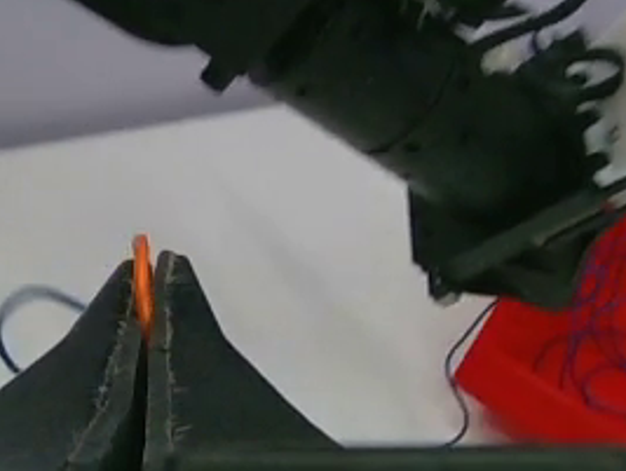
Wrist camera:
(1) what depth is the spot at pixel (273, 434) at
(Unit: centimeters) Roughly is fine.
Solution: Maybe 8 centimeters.
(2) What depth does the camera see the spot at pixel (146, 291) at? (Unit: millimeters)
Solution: About 126 millimeters from the camera.
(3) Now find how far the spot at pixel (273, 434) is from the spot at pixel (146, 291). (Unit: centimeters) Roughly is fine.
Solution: ~5 centimeters
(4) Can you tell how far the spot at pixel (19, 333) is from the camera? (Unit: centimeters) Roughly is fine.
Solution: 54 centimeters, roughly.
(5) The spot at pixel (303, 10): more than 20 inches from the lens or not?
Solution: No
